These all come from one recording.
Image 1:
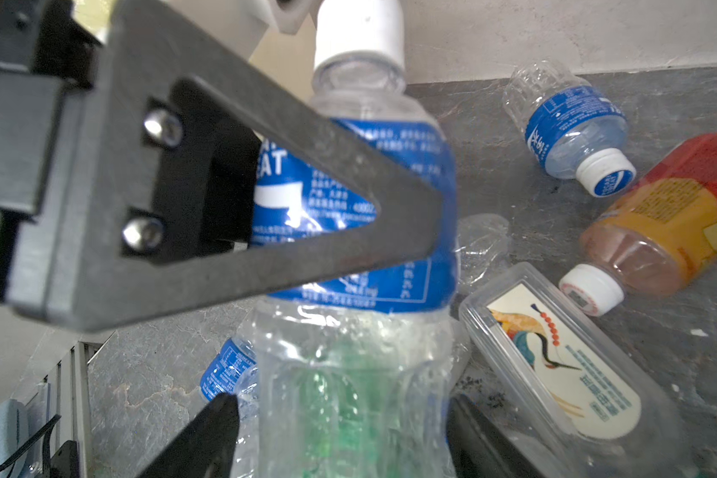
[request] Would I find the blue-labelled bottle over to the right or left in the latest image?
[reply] Right.
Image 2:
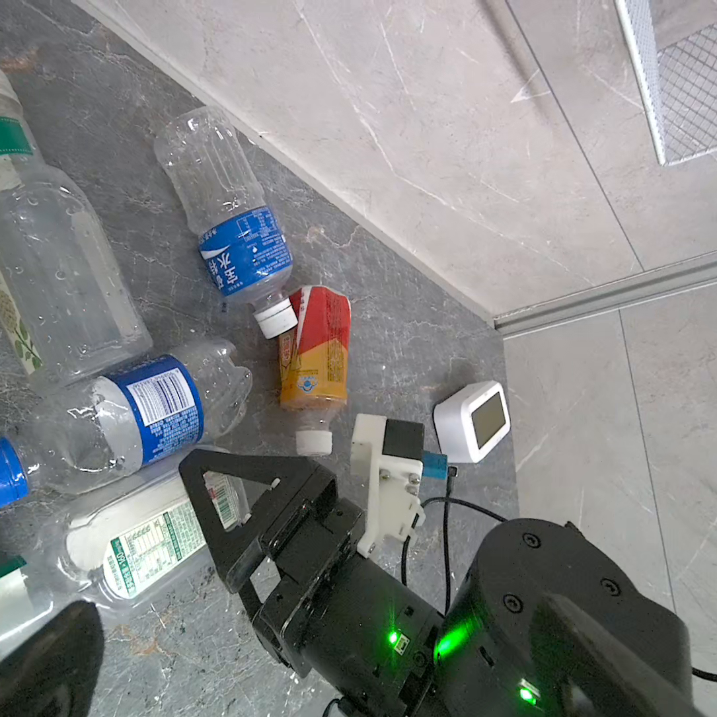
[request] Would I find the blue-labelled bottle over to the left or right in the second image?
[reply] Left.
